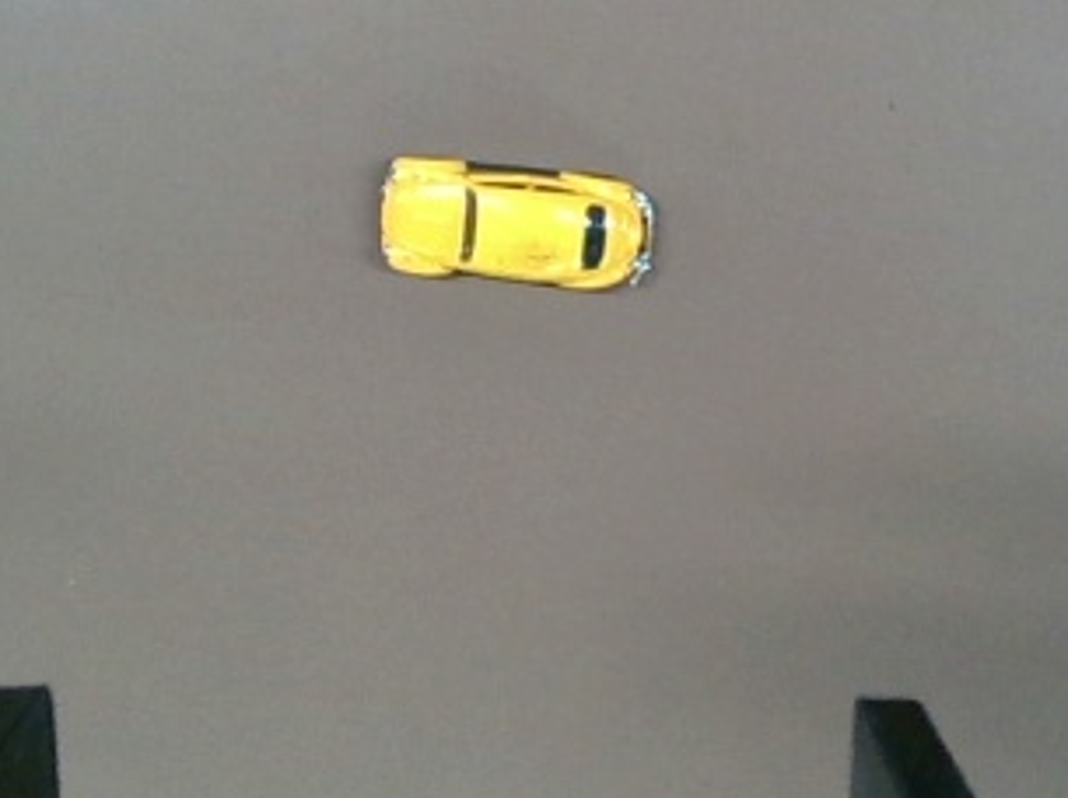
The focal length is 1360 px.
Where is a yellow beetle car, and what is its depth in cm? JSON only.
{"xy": [572, 229], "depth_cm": 52.8}
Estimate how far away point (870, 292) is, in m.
0.57
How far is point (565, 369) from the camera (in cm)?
57.5
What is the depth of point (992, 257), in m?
0.56
